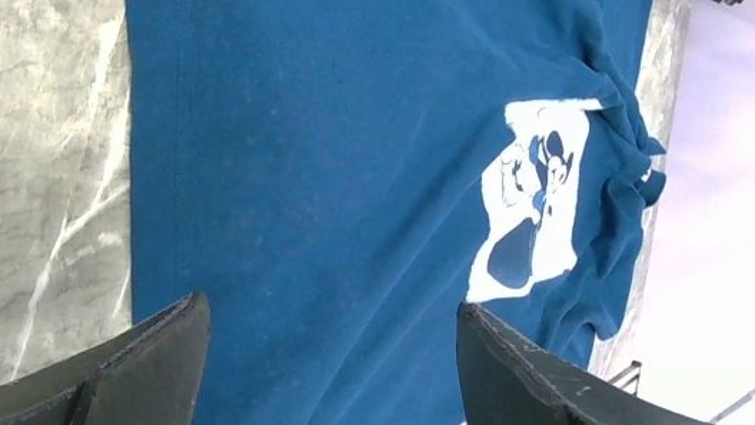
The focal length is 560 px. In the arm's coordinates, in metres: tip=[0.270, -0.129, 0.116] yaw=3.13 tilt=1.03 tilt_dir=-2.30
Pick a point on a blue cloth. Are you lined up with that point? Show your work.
Blue cloth: pixel (336, 52)
Going straight down, the gripper lands at: (142, 256)
Error right in the picture ~ 0.098 m
Error up in the picture ~ 0.087 m
Picture right, in the arm's axes = (cos(yaw), sin(yaw)) = (cos(3.13), sin(3.13)) = (-1.000, 0.012)
Picture up, in the arm's axes = (-sin(yaw), cos(yaw)) = (-0.012, -1.000)
Move = error right * picture right + error up * picture up = 0.098 * (-1.000, 0.012) + 0.087 * (-0.012, -1.000) = (-0.099, -0.086) m
Goal = tip + move = (0.270, -0.129) + (-0.099, -0.086) = (0.171, -0.215) m
Length of the move = sqrt((-0.099)**2 + (-0.086)**2) = 0.131 m
Lined up (within 0.02 m)? 0.131 >= 0.02, so no
